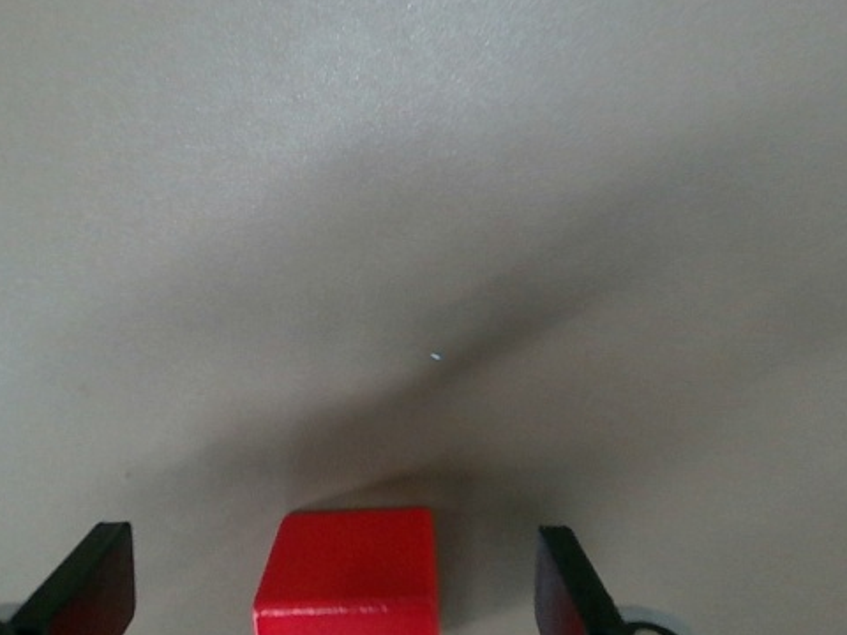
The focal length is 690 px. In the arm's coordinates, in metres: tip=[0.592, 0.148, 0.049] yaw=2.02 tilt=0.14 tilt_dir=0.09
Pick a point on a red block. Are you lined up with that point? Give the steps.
Red block: at (344, 609)
Spot straight below the gripper: (354, 449)
Gap right in the picture ~ 0.001 m
Gap up in the picture ~ -0.018 m
Picture right, in the arm's axes = (cos(yaw), sin(yaw)) = (cos(2.02), sin(2.02)) = (-0.434, 0.901)
Picture up, in the arm's axes = (-sin(yaw), cos(yaw)) = (-0.901, -0.434)
Move = gap right * picture right + gap up * picture up = 0.001 * (-0.434, 0.901) + (-0.018) * (-0.901, -0.434) = (0.016, 0.009) m
New position = tip + move = (0.592, 0.148) + (0.016, 0.009) = (0.608, 0.157) m
Length of the move = sqrt(0.016**2 + 0.009**2) = 0.018 m
Lined up (within 0.02 m)? 0.018 < 0.02, so yes
